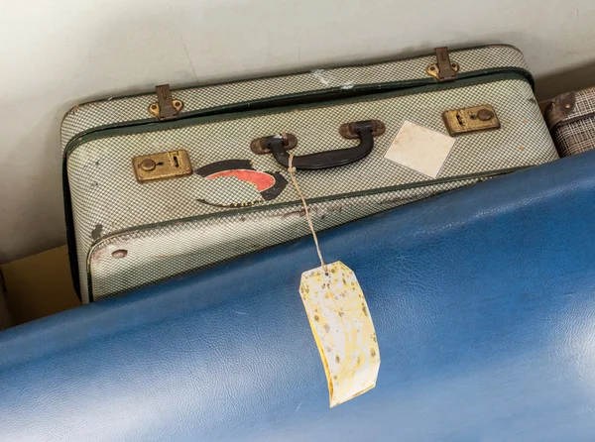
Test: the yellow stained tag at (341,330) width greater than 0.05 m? yes
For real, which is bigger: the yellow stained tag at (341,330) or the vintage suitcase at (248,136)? the vintage suitcase
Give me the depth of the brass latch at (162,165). about 1.33 m
